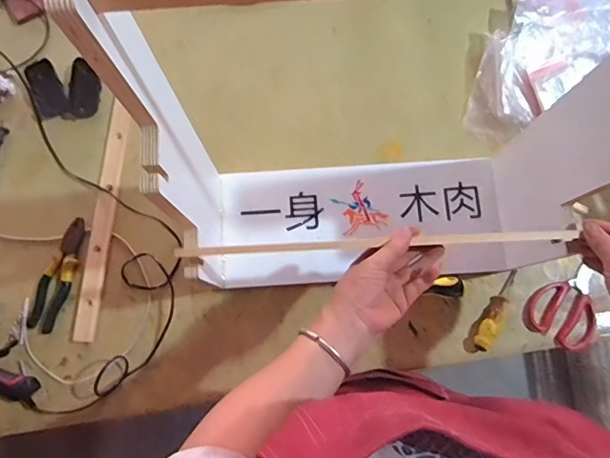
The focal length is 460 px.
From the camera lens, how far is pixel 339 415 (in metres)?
0.326

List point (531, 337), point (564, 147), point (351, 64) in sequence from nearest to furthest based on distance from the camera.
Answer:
point (564, 147)
point (531, 337)
point (351, 64)

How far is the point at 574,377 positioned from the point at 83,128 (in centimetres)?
149.6

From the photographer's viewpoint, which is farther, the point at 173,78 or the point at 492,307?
the point at 173,78

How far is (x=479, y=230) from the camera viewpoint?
773 millimetres

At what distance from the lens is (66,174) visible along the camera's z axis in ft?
2.636

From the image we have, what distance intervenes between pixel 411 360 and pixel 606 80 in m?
0.493

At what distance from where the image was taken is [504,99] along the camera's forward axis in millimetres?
803

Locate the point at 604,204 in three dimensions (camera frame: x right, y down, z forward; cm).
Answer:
(52.6, -4.3, 80.2)

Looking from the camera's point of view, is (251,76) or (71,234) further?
(251,76)

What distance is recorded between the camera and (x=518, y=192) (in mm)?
707

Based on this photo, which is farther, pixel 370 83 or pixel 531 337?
pixel 370 83

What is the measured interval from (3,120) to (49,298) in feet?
1.096

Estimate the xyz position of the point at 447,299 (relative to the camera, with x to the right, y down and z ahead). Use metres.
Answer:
(0.237, 0.118, 0.759)

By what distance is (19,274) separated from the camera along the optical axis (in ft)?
2.493

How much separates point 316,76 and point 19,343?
676mm

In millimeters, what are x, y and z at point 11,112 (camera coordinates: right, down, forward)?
(-523, -208, 816)

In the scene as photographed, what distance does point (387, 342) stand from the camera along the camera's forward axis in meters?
0.753

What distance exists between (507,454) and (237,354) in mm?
515

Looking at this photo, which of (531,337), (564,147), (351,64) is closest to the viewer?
(564,147)

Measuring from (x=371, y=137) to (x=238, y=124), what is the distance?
0.252 m

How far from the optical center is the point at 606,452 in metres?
0.292

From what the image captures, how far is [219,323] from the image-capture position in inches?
29.45
